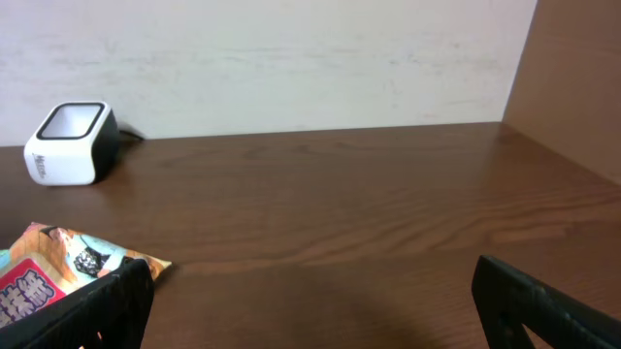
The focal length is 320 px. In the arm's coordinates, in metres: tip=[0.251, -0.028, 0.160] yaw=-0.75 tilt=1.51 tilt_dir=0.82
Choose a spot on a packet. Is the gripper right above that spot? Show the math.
Packet: pixel (56, 258)
Going straight down, the gripper lands: below the picture
Offset right in the picture ≈ -0.206 m
Offset up in the picture ≈ 0.123 m
Picture right, in the arm's axes = (cos(yaw), sin(yaw)) = (cos(-0.75), sin(-0.75)) = (0.732, -0.682)
Picture up, in the arm's axes = (-sin(yaw), cos(yaw)) = (0.682, 0.732)
Move = offset right × picture right + offset up × picture up = -0.206 × (0.732, -0.682) + 0.123 × (0.682, 0.732) = (-0.067, 0.231) m
New position = tip + move = (0.251, -0.028) + (-0.067, 0.231) = (0.184, 0.203) m
Length of the move = √((-0.067)² + 0.231²) = 0.241 m
Lined up (within 0.02 m)? 0.241 ≥ 0.02, so no
